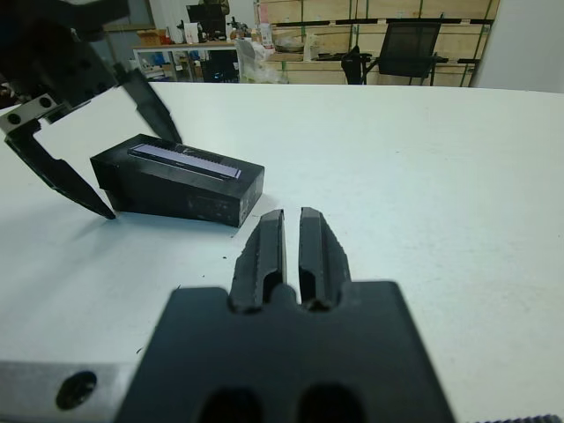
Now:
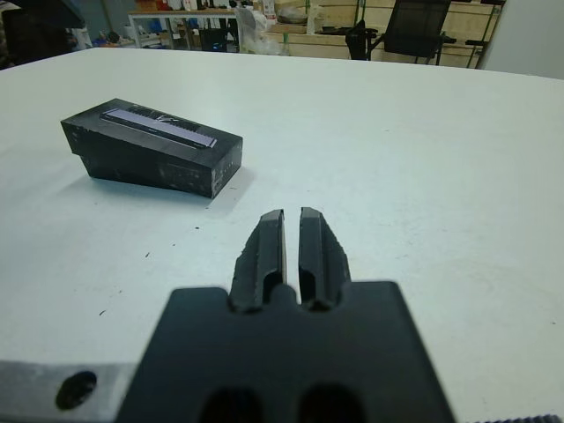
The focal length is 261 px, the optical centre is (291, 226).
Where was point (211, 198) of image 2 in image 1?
[237, 227]
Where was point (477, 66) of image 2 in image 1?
[470, 83]
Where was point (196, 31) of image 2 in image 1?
[197, 62]
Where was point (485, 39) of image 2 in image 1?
[476, 57]
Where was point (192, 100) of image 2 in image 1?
[205, 131]
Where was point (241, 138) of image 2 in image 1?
[262, 167]
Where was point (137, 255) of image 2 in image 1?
[170, 287]
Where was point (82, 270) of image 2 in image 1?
[117, 305]
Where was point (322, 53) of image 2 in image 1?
[320, 78]
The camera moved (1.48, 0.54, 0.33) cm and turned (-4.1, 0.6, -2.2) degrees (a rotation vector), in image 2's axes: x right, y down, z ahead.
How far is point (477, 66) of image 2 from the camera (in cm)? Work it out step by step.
In image 1: (470, 83)
Lens distortion: small
With the camera's turn undone = (470, 83) rotated by (4.1, -0.6, 2.2) degrees = (479, 66)
Parallax in x = 479 - 477 = 2 px, too small to triangulate
Estimated depth ≈ 211.1 cm
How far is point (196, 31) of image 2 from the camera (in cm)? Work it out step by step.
In image 1: (197, 62)
Lens distortion: small
With the camera's turn undone = (197, 62) rotated by (4.1, -0.6, 2.2) degrees = (196, 30)
Parallax in y = 30 - 31 = -1 px, too small to triangulate
Estimated depth ≈ 335.8 cm
